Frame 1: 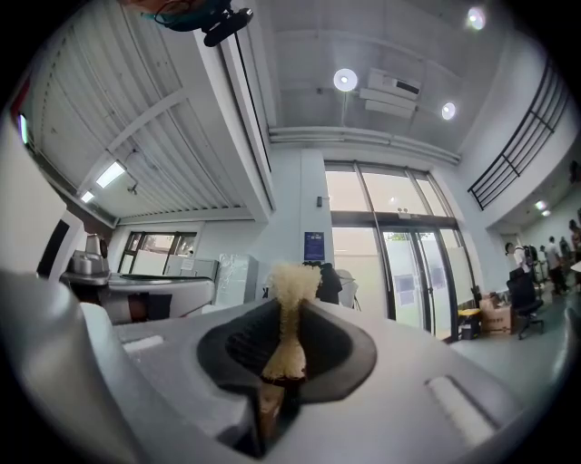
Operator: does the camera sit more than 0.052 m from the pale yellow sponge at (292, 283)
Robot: Yes
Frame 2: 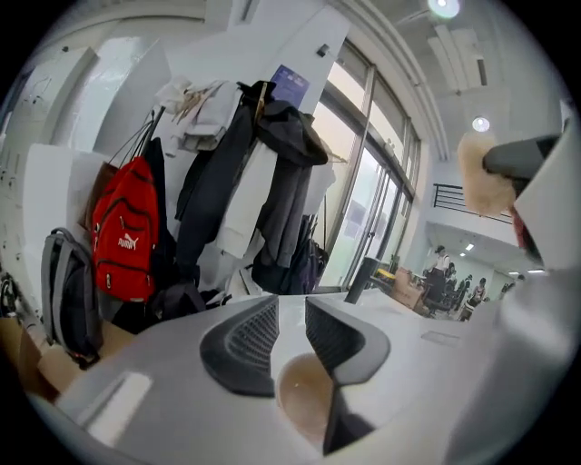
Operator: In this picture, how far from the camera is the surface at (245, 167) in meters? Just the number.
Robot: 0.50
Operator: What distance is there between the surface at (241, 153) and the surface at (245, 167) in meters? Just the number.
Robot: 0.06
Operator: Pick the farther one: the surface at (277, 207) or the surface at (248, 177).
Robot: surface at (277, 207)
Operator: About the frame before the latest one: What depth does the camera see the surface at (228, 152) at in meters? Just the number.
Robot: 1.14
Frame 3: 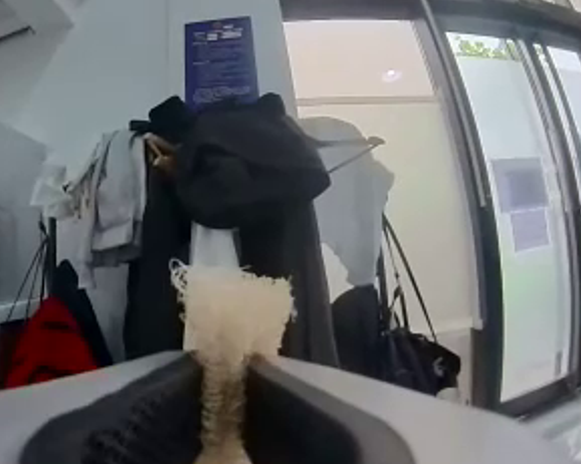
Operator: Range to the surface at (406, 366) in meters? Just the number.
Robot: 0.80
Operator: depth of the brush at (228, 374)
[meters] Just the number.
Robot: 0.10
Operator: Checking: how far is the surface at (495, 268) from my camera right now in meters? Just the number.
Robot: 1.56
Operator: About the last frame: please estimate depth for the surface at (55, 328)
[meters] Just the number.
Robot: 0.68
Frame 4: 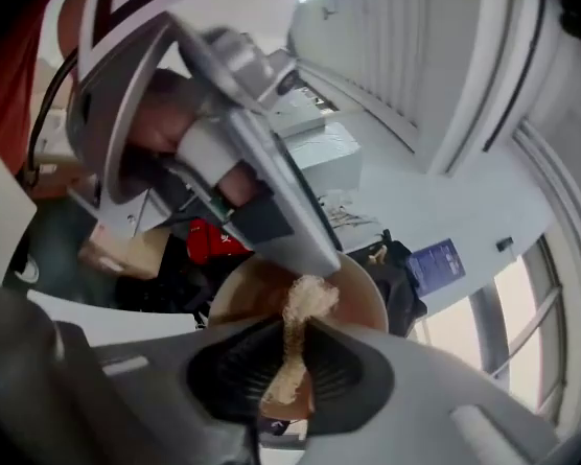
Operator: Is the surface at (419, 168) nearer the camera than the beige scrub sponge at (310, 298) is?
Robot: No
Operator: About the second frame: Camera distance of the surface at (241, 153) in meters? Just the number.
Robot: 0.48
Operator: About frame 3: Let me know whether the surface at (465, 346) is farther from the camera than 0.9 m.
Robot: Yes
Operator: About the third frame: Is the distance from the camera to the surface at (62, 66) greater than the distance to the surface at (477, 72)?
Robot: No
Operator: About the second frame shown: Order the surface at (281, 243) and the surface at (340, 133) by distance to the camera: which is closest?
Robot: surface at (281, 243)
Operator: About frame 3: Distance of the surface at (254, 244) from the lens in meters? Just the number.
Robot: 0.72
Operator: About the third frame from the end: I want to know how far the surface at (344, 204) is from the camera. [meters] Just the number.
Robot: 1.75
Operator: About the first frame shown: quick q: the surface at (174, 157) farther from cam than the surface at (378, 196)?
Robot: No
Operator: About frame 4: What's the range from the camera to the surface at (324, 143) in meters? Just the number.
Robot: 1.06
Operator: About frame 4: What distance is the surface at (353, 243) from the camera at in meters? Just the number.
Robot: 0.75
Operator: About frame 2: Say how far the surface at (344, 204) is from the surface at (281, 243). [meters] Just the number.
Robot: 1.40
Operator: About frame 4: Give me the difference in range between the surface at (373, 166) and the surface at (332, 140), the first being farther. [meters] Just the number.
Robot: 0.26
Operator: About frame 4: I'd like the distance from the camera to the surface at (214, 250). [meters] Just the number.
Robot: 0.80
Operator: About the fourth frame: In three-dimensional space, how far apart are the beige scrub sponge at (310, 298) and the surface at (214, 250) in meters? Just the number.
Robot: 0.83
